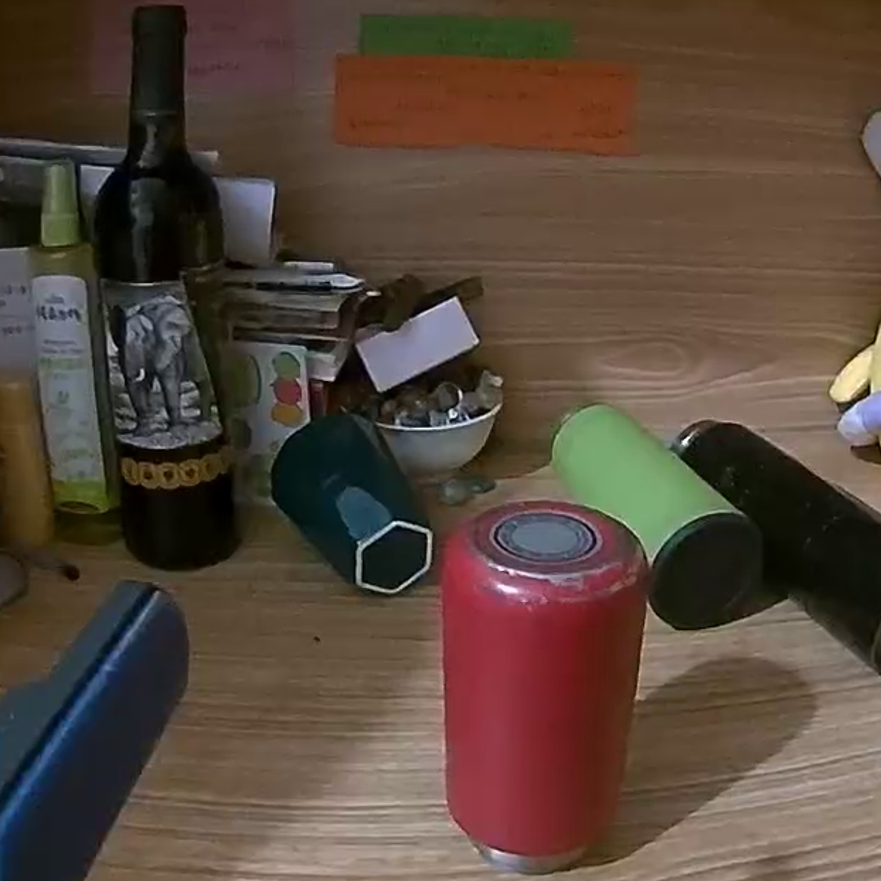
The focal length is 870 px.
Input: If a robot that mixes up left and right were told to grab the one on the right in this view, which of the red cup at (x=546, y=587) or the wine bottle at (x=160, y=241) would it grab?
Output: the wine bottle
Input: Of the wine bottle at (x=160, y=241) or the red cup at (x=546, y=587), which would a right-moving sweep hit last?
Output: the red cup
Input: Reading the photo row by row from the top, which of the wine bottle at (x=160, y=241) or the green cup at (x=340, y=485) would you reach first?
Output: the wine bottle
